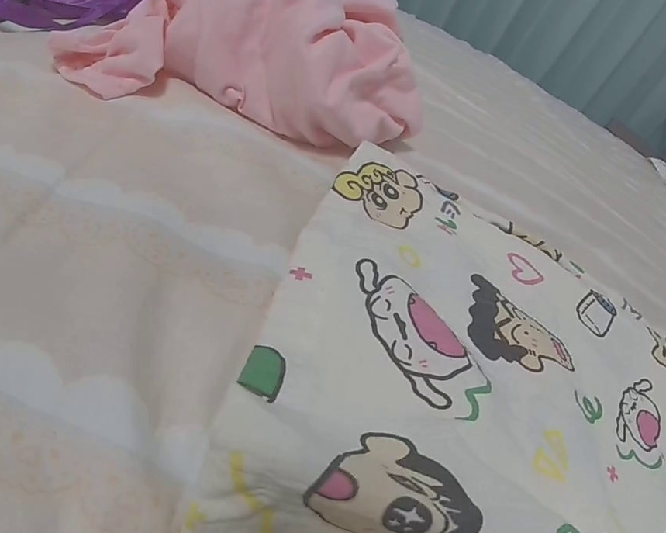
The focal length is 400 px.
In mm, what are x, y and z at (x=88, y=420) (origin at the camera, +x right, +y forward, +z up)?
(-62, 88, -35)

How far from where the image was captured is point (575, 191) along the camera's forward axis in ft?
1.264

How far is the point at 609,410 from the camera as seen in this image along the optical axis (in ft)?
0.507

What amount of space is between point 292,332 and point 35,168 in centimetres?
13.1

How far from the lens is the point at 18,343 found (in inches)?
3.80

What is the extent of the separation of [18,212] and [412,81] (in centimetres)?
21.4

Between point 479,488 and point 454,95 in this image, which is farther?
point 454,95

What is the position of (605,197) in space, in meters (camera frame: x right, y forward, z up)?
(0.321, 0.433, 0.100)

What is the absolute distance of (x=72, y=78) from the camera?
0.209 meters

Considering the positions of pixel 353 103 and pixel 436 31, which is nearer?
pixel 353 103

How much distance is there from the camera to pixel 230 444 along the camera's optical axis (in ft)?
0.301

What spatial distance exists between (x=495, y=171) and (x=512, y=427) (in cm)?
24.0

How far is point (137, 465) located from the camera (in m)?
0.083

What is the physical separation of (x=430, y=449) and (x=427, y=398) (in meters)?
0.018

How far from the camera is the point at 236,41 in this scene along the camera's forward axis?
21.3 centimetres

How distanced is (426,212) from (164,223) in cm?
12.5

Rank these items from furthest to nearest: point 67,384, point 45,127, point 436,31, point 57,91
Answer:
point 436,31 > point 57,91 > point 45,127 > point 67,384

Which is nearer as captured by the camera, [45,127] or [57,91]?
[45,127]

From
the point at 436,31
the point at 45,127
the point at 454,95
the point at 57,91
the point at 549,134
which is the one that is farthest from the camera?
the point at 436,31

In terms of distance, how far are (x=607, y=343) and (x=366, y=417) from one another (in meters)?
0.163

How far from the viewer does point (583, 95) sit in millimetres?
1333

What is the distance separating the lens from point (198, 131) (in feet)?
0.665

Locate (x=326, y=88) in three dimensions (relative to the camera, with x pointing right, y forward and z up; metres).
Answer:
(-0.004, 0.206, 0.091)
